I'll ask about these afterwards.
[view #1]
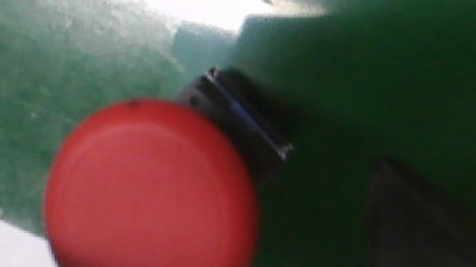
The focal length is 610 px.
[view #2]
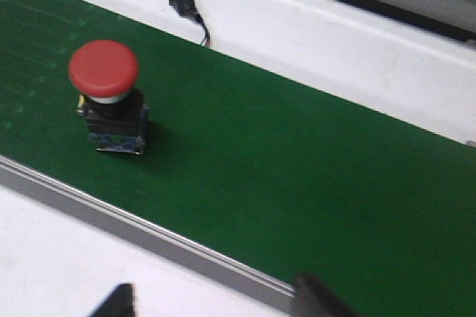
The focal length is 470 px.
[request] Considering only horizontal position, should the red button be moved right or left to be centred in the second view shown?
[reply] right
